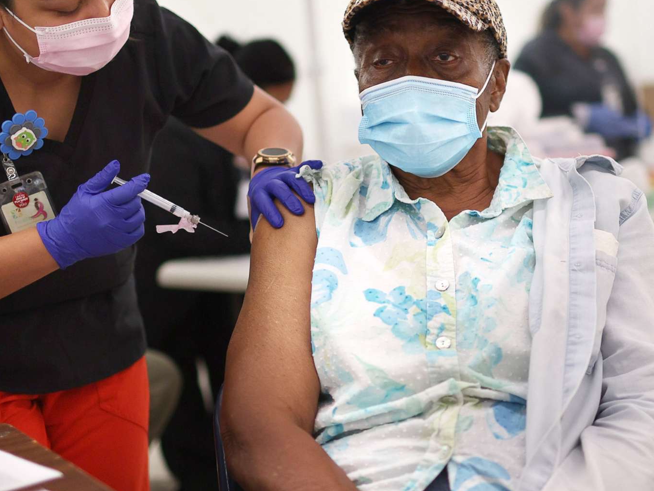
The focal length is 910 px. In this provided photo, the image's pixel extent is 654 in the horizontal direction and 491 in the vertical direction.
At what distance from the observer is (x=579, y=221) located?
115 cm

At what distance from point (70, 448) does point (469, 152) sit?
794 mm

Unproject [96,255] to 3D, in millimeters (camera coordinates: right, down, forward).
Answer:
(-327, 15, 1325)

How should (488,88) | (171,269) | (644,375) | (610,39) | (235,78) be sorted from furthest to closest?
(610,39) > (171,269) > (235,78) > (488,88) > (644,375)

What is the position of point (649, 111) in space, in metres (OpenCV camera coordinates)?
(1.94, -0.81, 5.38)

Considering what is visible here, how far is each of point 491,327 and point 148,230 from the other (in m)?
1.92

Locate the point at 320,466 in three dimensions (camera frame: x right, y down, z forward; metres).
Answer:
(-0.01, 0.26, 1.07)

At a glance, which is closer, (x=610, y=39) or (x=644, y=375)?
(x=644, y=375)

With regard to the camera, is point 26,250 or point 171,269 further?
point 171,269

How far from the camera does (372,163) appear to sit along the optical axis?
1.35 metres

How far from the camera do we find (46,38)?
4.23 feet

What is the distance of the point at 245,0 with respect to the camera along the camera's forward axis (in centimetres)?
618

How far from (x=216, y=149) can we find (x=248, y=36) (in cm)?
356

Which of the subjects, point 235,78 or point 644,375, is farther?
point 235,78

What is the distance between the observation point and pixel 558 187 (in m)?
1.21

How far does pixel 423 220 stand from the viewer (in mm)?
1240

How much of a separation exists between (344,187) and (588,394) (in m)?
0.45

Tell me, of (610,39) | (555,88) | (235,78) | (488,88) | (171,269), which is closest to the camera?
(488,88)

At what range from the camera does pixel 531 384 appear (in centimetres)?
107

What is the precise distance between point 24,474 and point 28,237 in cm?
45

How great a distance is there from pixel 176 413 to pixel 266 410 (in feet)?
6.41

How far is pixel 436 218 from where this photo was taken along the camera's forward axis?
123 centimetres

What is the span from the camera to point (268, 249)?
1.25 m
